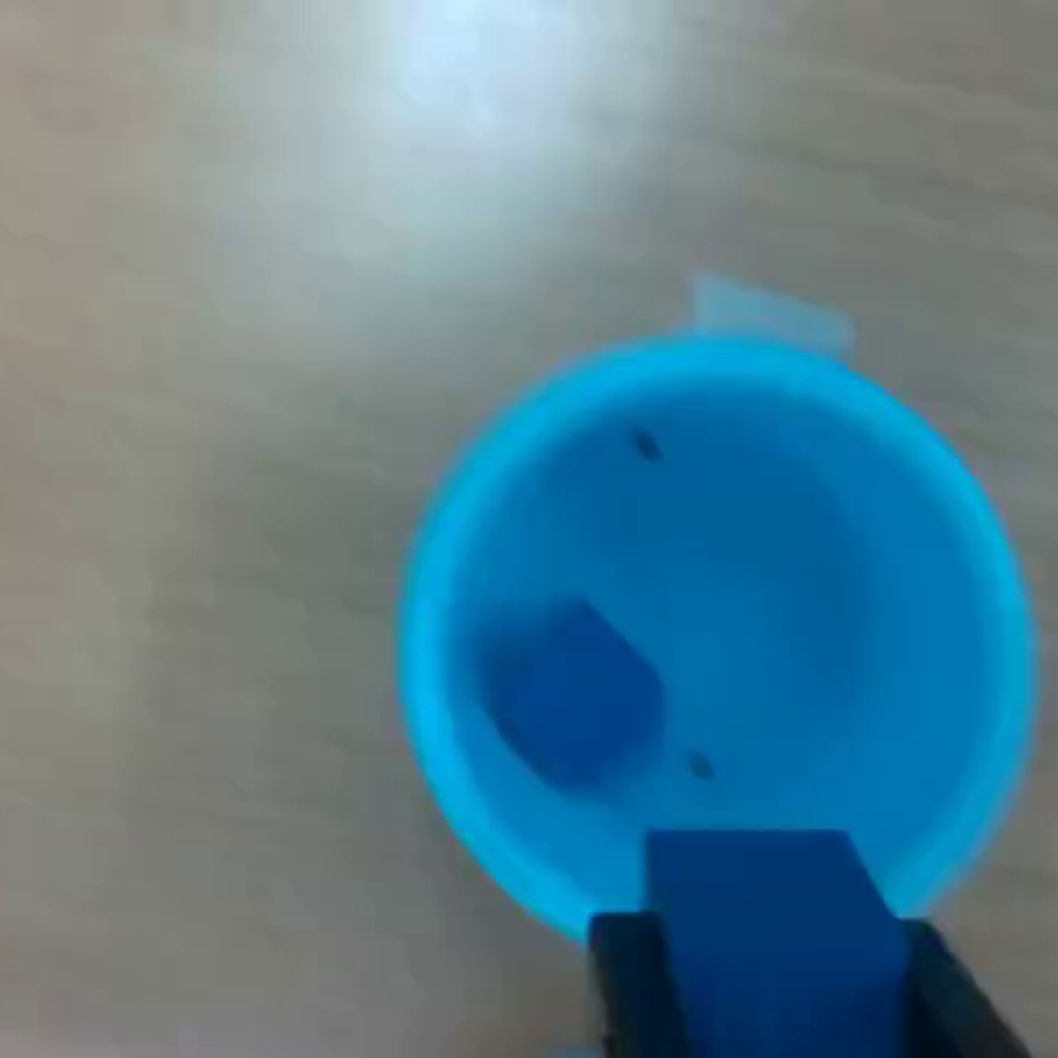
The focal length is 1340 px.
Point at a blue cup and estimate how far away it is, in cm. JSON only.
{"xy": [783, 538], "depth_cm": 28.2}
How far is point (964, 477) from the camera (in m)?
0.214
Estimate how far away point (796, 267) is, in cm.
28.3
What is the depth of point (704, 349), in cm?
21.5
